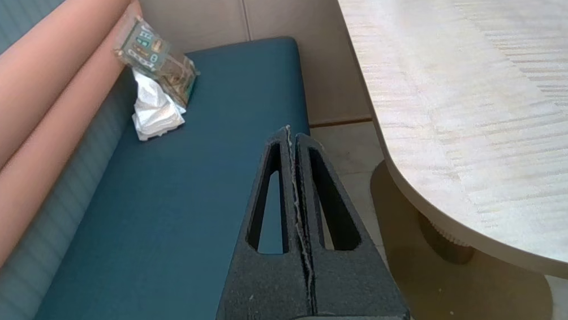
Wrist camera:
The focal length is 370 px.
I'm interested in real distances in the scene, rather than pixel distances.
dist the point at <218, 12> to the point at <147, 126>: 672 millimeters.
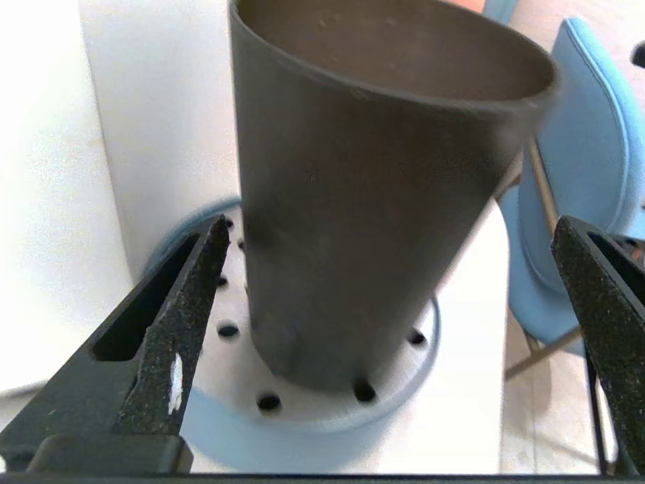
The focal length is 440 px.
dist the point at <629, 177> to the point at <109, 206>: 624 millimeters.
